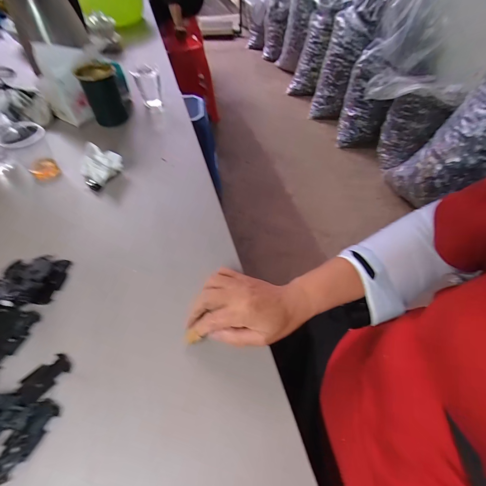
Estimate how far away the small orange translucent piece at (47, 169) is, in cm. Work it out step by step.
Opposite edges: (28, 169), (60, 169)
Real size ~ 6.0 cm
Size in the image = 60 - 28 = 32 px
Focal length ~ 260 px
Distance = focal length * real size / size in the image = 260 * 6.0 / 32 = 48.8 cm
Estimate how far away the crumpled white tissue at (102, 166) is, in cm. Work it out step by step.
Opposite edges: (94, 143), (94, 191)
Real size ~ 8.5 cm
Size in the image = 191 - 143 = 48 px
Distance = focal length * real size / size in the image = 260 * 8.5 / 48 = 46.0 cm
